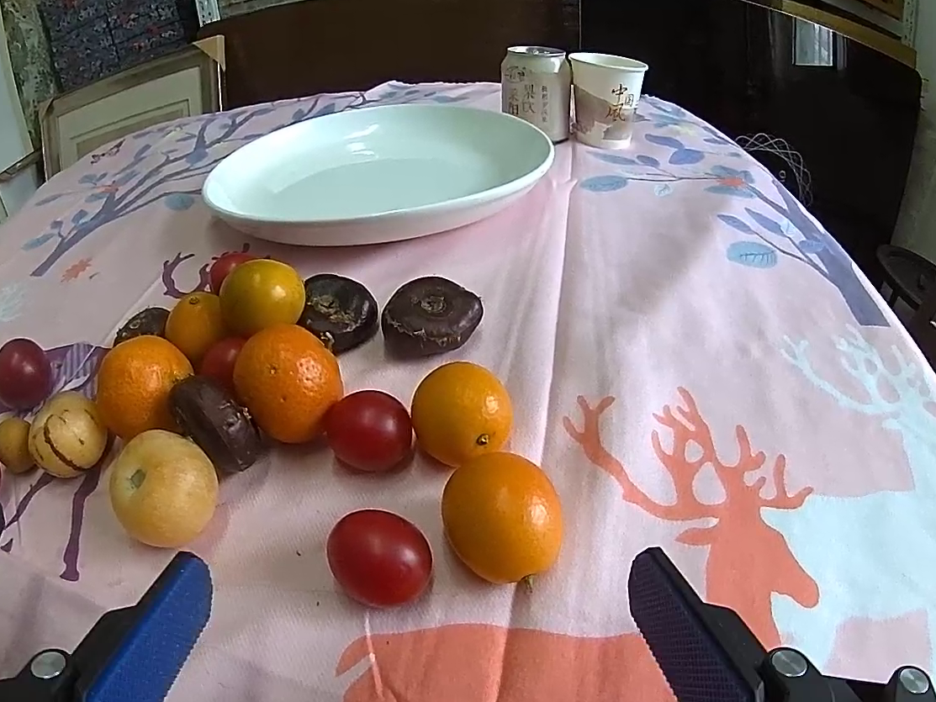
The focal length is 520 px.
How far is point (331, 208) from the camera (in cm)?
34.1
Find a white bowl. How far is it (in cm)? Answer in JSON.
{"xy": [379, 171], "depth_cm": 38.3}
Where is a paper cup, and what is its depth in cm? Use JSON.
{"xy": [609, 81], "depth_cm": 35.9}
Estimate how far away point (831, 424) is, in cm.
18.3
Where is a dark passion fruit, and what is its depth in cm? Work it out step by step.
Location: (430, 316)
Edges: (382, 323), (481, 307)
Apparent span = sqrt((481 - 382)^2 + (323 - 307)^2) = 100 px
True span ≈ 4.5 cm
Depth = focal length * true span / apparent span = 520 * 4.5 / 100 = 23.4 cm
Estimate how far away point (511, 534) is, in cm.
14.4
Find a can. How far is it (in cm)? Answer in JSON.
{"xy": [534, 73], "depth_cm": 37.6}
